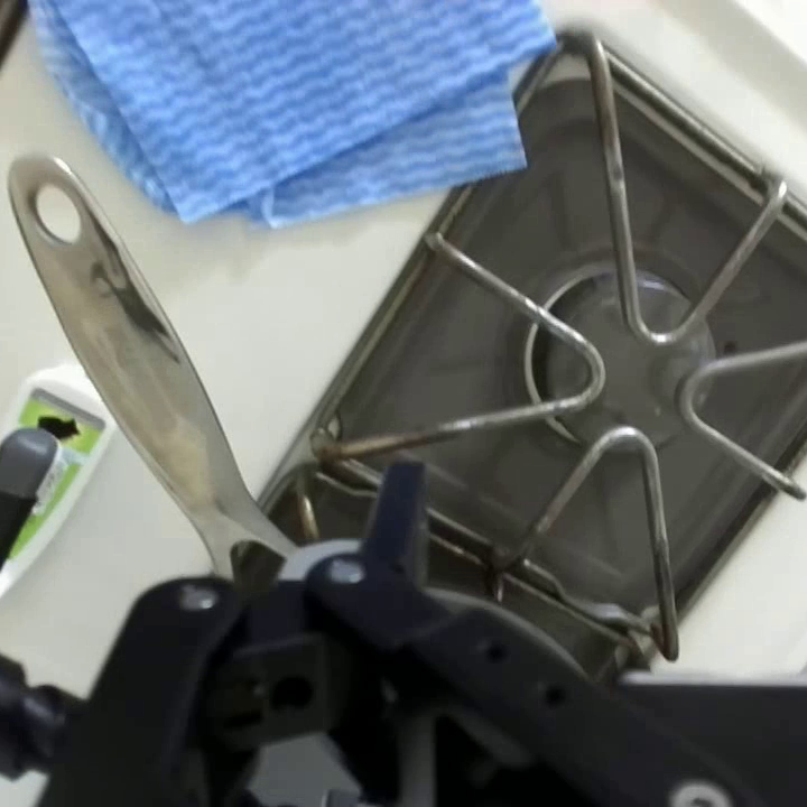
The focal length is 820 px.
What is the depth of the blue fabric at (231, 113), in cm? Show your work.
Real span ≈ 17.0 cm
Opposite edges: (77, 113), (513, 113)
Apparent span = 513 − 77 = 436 px
Depth = focal length × real span ÷ apparent span = 820 × 17.0 ÷ 436 = 32.0 cm
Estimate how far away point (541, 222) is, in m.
0.37
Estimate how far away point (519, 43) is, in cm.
33.3
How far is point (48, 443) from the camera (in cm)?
29.7
